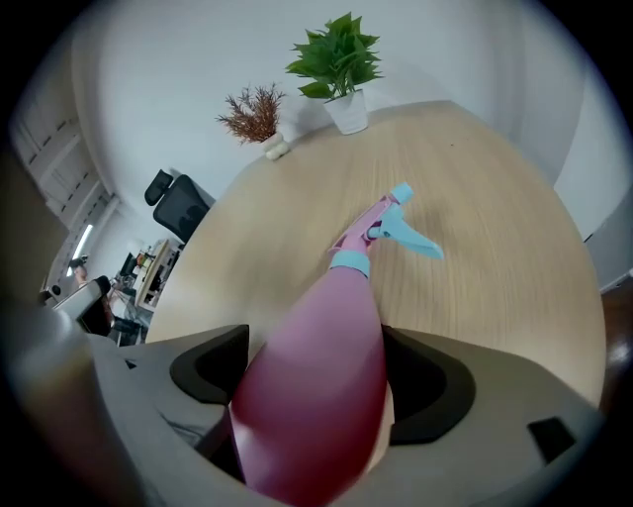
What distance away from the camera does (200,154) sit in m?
0.873

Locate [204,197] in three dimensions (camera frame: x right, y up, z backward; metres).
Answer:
(-1.099, 0.558, -1.229)

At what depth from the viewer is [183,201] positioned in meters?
1.110

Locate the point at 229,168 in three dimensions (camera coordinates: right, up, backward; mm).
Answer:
(-651, 650, -961)

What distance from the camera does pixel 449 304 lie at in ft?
0.362

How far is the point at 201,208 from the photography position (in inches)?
47.78

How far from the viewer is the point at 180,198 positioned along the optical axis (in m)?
1.084

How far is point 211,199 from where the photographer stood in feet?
4.181

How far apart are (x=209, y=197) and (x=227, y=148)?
653 millimetres

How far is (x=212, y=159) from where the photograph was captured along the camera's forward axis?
0.906 meters

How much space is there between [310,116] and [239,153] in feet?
1.885

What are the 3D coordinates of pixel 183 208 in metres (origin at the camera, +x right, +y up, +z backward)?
(-1.283, 0.442, -1.141)

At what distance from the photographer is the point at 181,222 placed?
3.947ft

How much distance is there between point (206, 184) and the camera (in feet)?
3.699
